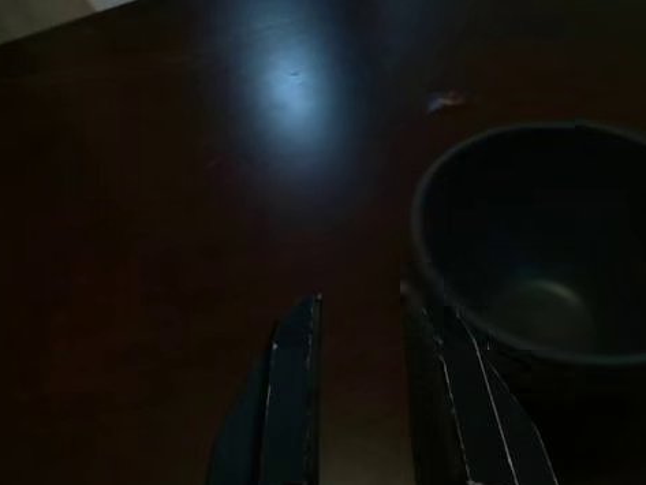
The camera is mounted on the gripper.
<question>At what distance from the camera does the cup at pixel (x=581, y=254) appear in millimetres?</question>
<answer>223 millimetres</answer>
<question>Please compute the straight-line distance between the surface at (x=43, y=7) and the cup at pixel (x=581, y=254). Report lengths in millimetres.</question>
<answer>960 millimetres</answer>
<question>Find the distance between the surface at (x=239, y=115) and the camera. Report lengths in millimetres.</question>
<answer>358 millimetres</answer>
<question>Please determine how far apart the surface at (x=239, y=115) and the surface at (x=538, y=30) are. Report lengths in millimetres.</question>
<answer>210 millimetres</answer>
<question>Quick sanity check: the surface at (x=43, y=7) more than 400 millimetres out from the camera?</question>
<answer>yes</answer>
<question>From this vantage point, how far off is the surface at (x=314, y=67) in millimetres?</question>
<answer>384 millimetres</answer>
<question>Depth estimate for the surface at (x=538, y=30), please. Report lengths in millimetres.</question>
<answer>375 millimetres</answer>
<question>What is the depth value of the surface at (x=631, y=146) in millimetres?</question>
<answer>198 millimetres</answer>
